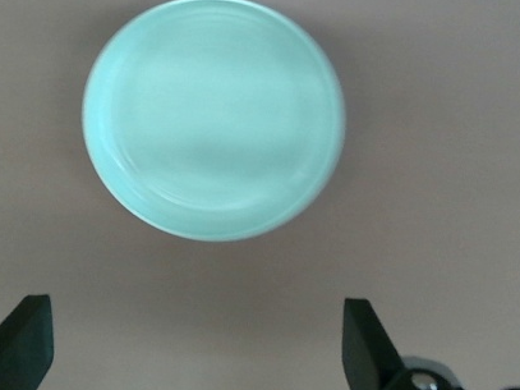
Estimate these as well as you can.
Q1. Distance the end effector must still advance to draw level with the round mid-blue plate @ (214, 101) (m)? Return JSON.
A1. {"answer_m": 0.243}

